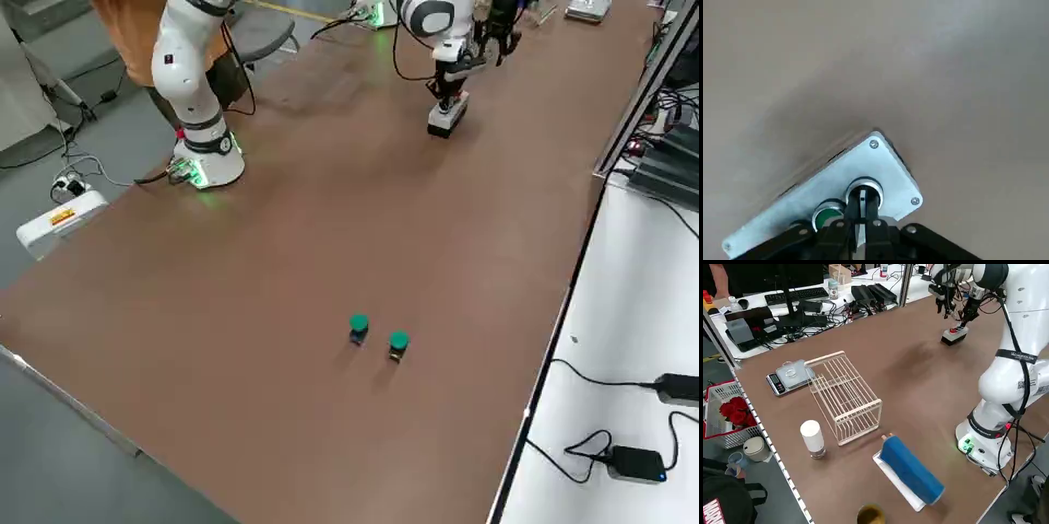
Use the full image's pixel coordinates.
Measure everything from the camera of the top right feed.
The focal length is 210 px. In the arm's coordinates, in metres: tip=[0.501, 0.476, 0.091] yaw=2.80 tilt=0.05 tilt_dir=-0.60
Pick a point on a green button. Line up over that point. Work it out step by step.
Green button: at (828, 213)
Going straight down, the gripper lands at: (873, 172)
Offset right in the image ≈ -0.028 m
Offset up in the image ≈ -0.008 m
Image right, in the arm's axes = (cos(yaw), sin(yaw)) = (cos(2.80), sin(2.80)) = (-0.942, 0.335)
Image up, in the arm's axes = (-sin(yaw), cos(yaw)) = (-0.335, -0.942)
Move = offset right · image right + offset up · image up = -0.028 · (-0.942, 0.335) + (-0.008) · (-0.335, -0.942) = (0.029, -0.002) m
Goal = tip + move = (0.501, 0.476) + (0.029, -0.002) = (0.530, 0.474) m
Length of the move = √(0.029² + (-0.002)²) = 0.029 m
Lined up to begin with (within 0.02 m)? 0.029 ≥ 0.02, so no
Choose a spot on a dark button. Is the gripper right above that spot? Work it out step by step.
Dark button: at (862, 190)
Going straight down, the gripper lands at: (873, 172)
Offset right in the image ≈ -0.002 m
Offset up in the image ≈ 0.010 m (as if seen from straight overhead; perspective puts the point's pixel below the landing spot)
Image right, in the arm's axes = (cos(yaw), sin(yaw)) = (cos(2.80), sin(2.80)) = (-0.942, 0.335)
Image up, in the arm's axes = (-sin(yaw), cos(yaw)) = (-0.335, -0.942)
Move = offset right · image right + offset up · image up = -0.002 · (-0.942, 0.335) + 0.010 · (-0.335, -0.942) = (-0.001, -0.010) m
Goal = tip + move = (0.501, 0.476) + (-0.001, -0.010) = (0.500, 0.466) m
Length of the move = √((-0.001)² + (-0.010)²) = 0.010 m
Lined up (within 0.02 m)? 0.010 < 0.02, so yes
